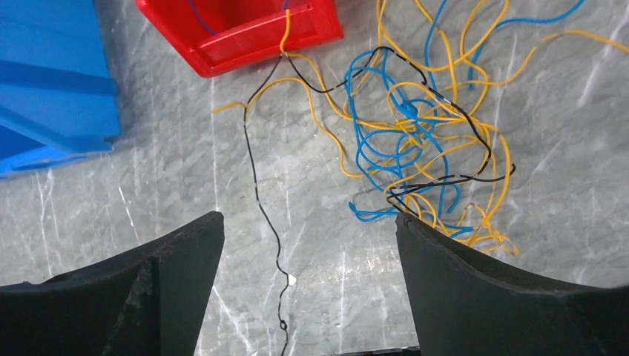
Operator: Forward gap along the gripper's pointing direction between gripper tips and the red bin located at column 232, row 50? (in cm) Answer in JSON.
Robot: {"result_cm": 13.7}
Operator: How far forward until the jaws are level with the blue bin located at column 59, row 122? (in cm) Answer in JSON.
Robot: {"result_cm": 13.2}
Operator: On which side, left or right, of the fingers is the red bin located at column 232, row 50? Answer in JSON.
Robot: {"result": "left"}
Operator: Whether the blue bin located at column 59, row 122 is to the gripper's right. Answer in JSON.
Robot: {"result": false}
